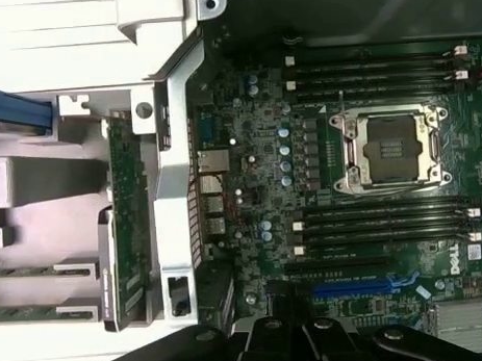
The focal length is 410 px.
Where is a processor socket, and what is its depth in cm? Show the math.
Pixel: (389, 142)
Edges: (344, 152), (439, 146)
Size in the image = sqrt((439 - 344)^2 + (152 - 146)^2) = 95 px
Real size: about 8.2 cm
Distance from the camera = focal length * real size / size in the image = 410 * 8.2 / 95 = 35.4 cm
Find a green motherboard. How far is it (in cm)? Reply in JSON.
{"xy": [445, 256], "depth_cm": 35.5}
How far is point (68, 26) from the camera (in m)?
0.369
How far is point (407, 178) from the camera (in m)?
0.351
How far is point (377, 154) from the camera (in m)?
0.350
